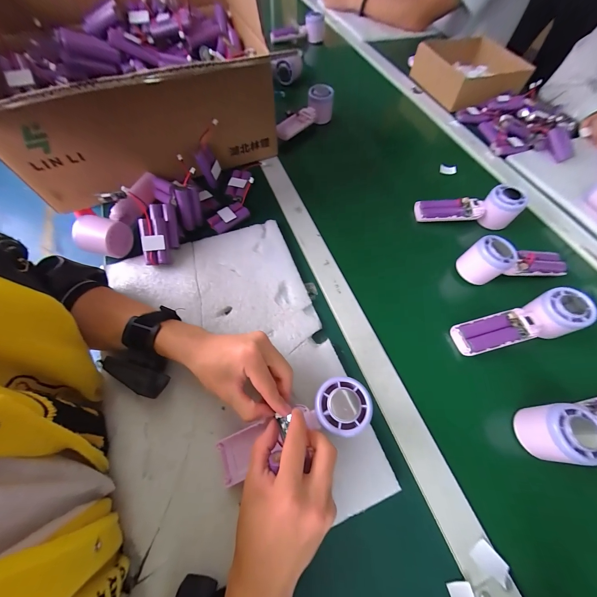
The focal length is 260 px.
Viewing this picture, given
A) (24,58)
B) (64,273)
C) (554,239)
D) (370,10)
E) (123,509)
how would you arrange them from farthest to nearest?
(370,10) > (554,239) > (24,58) > (64,273) > (123,509)

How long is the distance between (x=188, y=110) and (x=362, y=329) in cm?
44.5

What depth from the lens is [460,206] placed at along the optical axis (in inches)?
17.60

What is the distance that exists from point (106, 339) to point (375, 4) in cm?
120.9

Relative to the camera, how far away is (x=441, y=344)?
1.655 feet

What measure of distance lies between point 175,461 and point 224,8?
0.72 metres

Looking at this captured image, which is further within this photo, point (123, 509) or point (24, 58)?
point (24, 58)

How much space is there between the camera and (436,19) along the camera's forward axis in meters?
0.88

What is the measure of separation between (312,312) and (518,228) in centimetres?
48.5

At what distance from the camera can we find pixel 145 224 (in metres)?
0.37

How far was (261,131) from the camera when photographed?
451 mm

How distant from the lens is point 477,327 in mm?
350

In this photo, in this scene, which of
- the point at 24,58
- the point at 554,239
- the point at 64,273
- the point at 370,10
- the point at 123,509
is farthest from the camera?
the point at 370,10

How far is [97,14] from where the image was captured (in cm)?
40.2

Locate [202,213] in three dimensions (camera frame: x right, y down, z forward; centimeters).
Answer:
(-16.3, -14.5, 43.7)

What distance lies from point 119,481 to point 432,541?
1.054 ft

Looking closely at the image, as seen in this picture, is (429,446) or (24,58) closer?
(429,446)

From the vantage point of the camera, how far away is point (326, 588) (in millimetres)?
239

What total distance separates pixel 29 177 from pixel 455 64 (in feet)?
3.32

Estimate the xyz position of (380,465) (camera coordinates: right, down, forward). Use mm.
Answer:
(89, 180, 278)

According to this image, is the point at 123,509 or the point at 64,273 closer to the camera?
the point at 123,509

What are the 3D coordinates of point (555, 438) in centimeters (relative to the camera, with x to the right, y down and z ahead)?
(26.7, 14.6, 26.7)

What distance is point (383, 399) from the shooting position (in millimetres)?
319
